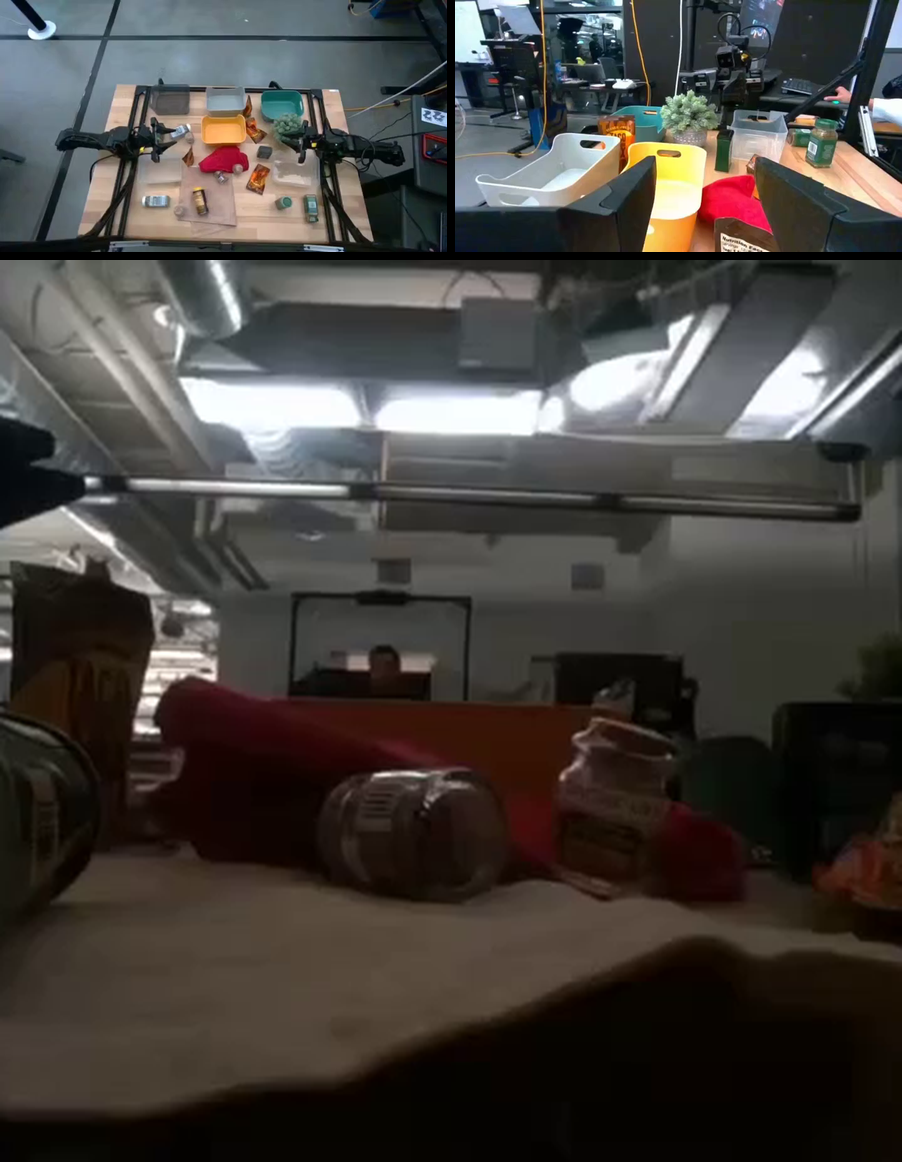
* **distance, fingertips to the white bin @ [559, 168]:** 43.2 cm
